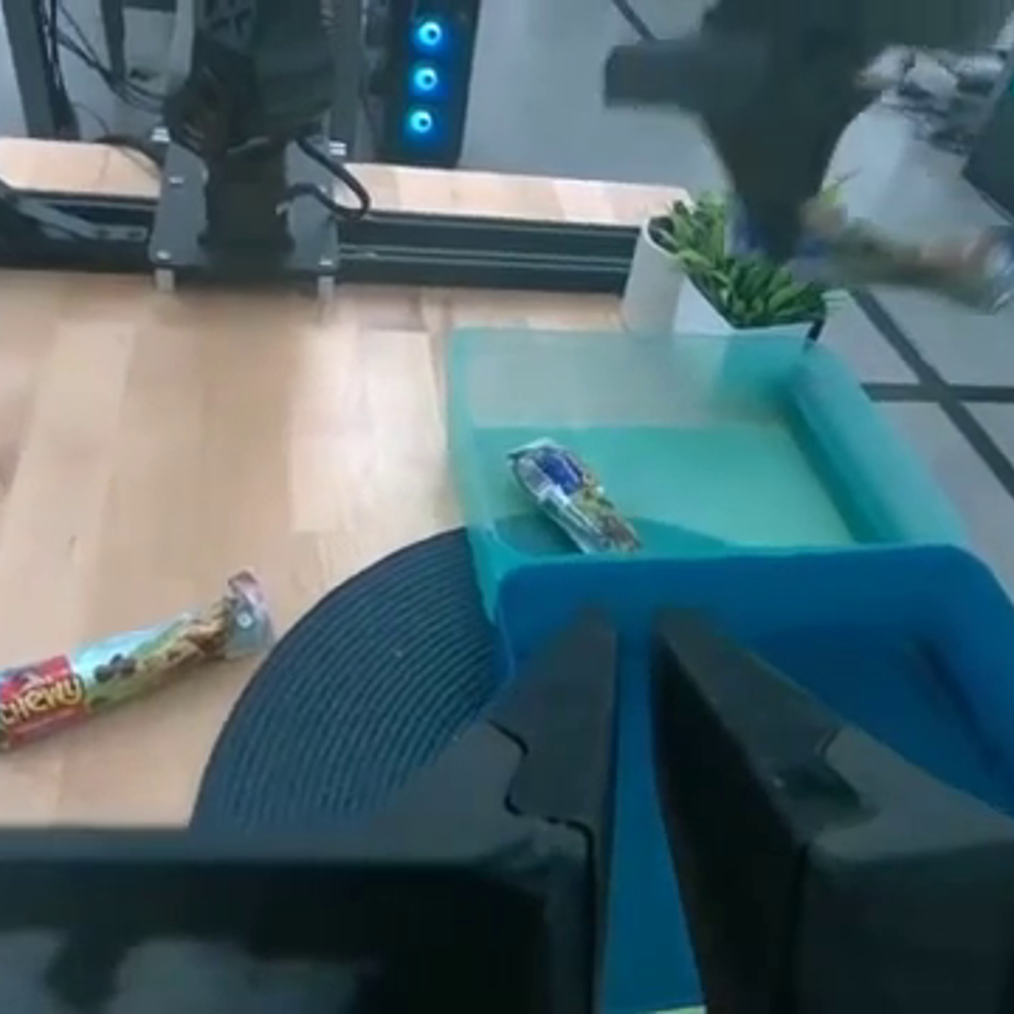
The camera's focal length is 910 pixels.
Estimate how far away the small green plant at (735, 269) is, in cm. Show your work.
Actual size ≈ 11.6 cm
Edges: (670, 211), (794, 322)
Size in the image = sqrt((794 - 670)^2 + (322 - 211)^2) = 166 px
Depth = focal length * actual size / size in the image = 910 * 11.6 / 166 = 63.6 cm
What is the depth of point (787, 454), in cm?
62.7
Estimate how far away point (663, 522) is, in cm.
56.0
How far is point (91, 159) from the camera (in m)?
0.745
